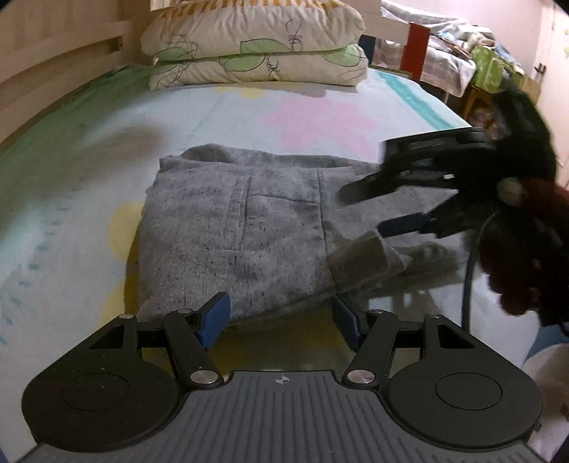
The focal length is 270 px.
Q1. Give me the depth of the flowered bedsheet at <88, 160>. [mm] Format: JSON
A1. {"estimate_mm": 345}

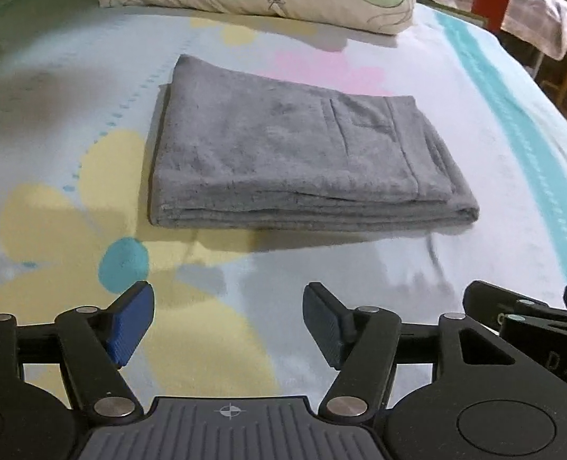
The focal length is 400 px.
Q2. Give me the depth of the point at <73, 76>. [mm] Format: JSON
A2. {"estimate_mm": 431}

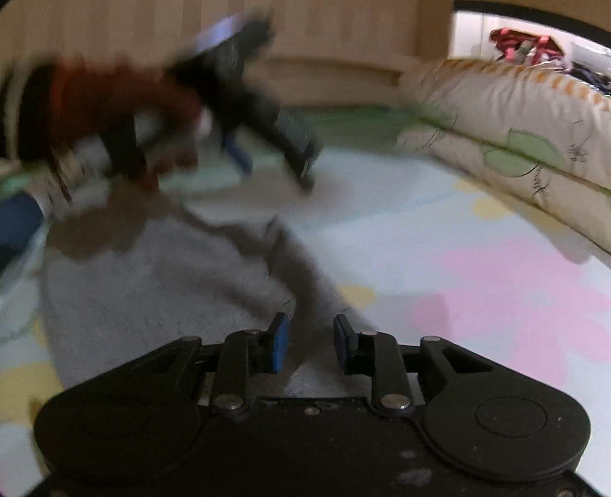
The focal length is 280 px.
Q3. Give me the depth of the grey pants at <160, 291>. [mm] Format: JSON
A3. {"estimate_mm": 170}

